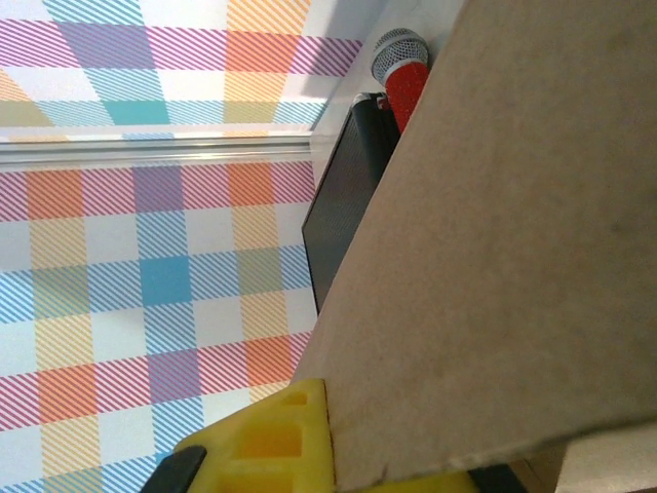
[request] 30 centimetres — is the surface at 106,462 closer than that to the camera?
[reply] no
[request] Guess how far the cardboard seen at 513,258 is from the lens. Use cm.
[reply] 4.4 centimetres
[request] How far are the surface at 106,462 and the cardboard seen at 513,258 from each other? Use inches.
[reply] 33.2 inches
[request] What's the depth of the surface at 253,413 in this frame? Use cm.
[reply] 7.3 centimetres
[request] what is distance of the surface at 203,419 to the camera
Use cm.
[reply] 73.9 centimetres
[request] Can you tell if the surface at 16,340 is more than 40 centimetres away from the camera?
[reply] yes
